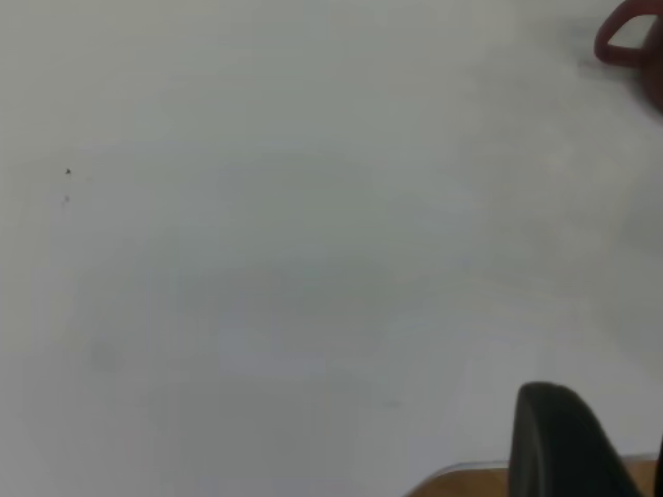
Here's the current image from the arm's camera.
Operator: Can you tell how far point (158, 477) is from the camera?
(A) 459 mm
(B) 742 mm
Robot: (A)
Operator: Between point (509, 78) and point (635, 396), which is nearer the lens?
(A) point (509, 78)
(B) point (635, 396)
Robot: (B)
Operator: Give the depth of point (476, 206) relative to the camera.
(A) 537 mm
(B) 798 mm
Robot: (A)
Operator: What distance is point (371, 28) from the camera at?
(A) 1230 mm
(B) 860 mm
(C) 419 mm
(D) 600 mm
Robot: (D)
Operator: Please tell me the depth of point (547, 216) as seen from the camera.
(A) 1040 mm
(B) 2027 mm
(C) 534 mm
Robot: (C)
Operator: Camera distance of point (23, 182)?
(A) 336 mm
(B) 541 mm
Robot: (B)
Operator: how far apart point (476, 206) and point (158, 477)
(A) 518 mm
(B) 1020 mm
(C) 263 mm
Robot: (C)
